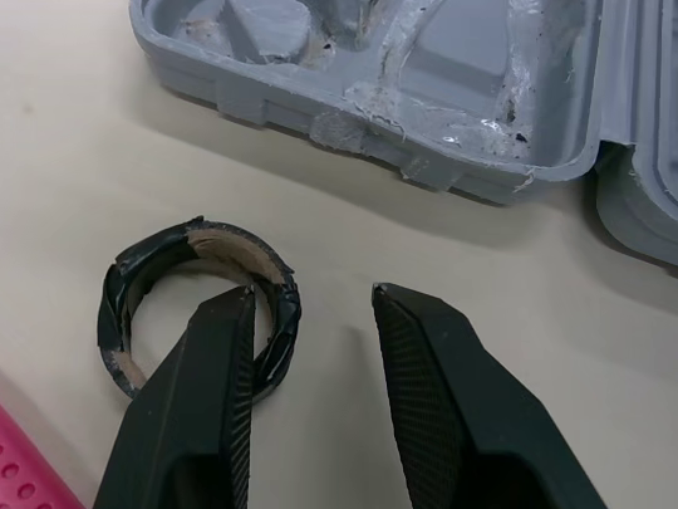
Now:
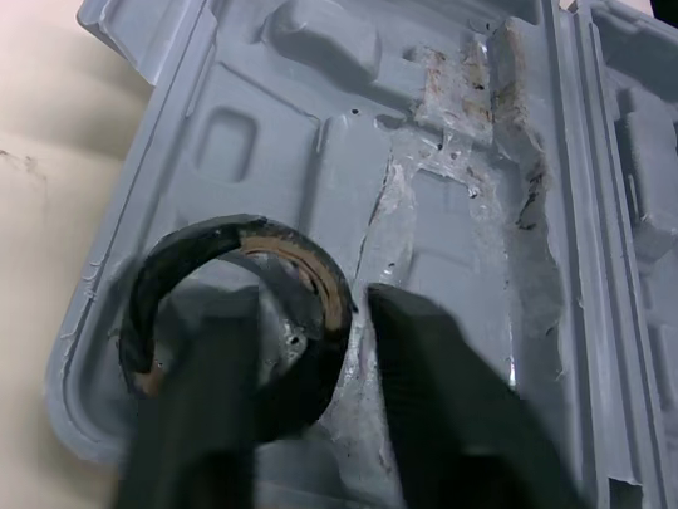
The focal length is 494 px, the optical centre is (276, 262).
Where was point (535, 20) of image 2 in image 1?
out of view
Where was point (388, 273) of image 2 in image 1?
[419, 13]
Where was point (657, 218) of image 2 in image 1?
out of view
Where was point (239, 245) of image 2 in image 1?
moved
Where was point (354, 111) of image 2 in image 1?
out of view
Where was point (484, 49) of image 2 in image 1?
out of view
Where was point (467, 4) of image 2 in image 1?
out of view
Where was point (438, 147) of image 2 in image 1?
out of view
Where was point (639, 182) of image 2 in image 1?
out of view
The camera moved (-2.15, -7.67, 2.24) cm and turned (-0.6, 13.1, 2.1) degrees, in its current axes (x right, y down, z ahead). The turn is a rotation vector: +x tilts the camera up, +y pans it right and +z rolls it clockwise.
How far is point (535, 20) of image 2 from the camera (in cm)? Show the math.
Same point in image 1: out of view, so can't triangulate
Depth ≈ 18.2 cm
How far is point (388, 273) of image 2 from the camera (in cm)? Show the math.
Same point in image 1: (419, 13)
Lens distortion: small
Corrected for the turn = (419, 13) rotated by (0.6, -13.1, -2.1) degrees = (294, 13)
Parallax in y = 13 - 273 = -260 px
Pixels from centre = 13 - 262 = -249 px
Depth = (focal length * move down - pixels from centre * move ahead) / parallax = (494 * (-7.67) - (-249) * 2.24) / (-260) = (-3788.98 - (-557.76)) / (-260) = -3231.22 / (-260) = 12.4 cm
